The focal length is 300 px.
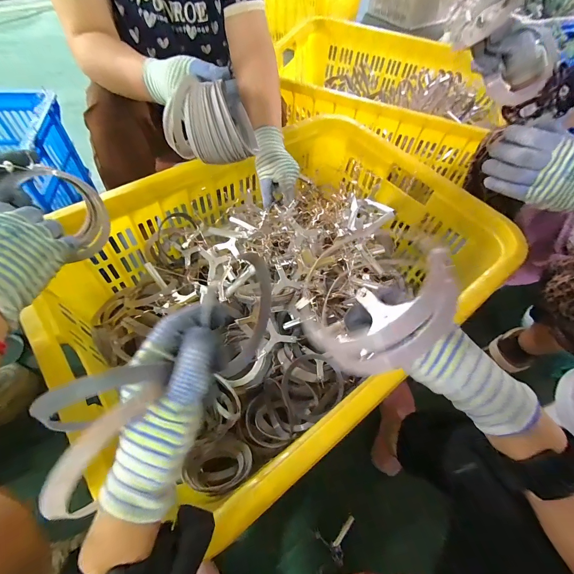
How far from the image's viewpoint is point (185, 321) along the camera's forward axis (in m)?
0.222

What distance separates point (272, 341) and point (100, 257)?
40.2cm

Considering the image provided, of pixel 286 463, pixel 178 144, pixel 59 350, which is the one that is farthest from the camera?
pixel 178 144

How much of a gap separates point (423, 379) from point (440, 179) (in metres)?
0.595

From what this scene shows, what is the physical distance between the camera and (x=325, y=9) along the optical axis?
1994mm

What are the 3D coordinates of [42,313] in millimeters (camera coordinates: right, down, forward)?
(-357, 41, 433)

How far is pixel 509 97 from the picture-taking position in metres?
0.655

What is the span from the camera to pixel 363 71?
4.239ft

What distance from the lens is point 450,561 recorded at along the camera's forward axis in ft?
1.229

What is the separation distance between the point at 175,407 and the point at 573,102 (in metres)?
0.937

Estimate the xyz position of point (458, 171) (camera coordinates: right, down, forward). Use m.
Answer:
(0.536, -0.359, 0.970)

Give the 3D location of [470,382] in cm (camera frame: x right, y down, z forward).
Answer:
(14.8, 7.8, 24.2)

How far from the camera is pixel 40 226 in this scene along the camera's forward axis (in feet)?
1.057

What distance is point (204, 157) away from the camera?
48.2 centimetres

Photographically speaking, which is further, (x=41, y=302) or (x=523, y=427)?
(x=41, y=302)

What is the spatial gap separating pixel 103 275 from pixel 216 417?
397 millimetres

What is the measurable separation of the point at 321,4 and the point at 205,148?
7.208 feet

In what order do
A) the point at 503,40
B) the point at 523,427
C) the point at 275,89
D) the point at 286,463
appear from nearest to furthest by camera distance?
the point at 523,427, the point at 286,463, the point at 503,40, the point at 275,89

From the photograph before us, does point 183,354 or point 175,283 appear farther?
point 175,283

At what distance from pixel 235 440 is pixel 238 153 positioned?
1.801ft

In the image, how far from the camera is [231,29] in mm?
705

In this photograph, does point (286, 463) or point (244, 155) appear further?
point (244, 155)

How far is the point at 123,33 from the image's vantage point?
647 millimetres
